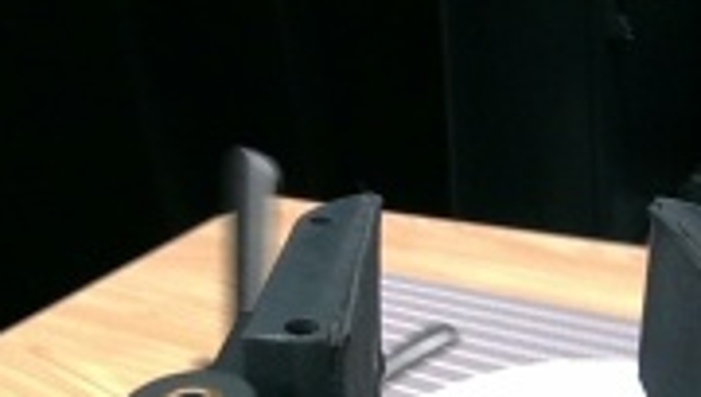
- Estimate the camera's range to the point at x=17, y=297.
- about 131.3 cm
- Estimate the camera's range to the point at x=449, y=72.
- about 144.2 cm
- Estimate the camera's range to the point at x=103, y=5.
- about 136.4 cm
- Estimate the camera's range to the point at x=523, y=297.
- about 47.4 cm
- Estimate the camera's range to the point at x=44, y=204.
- about 132.8 cm
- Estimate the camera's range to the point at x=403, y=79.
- about 149.4 cm
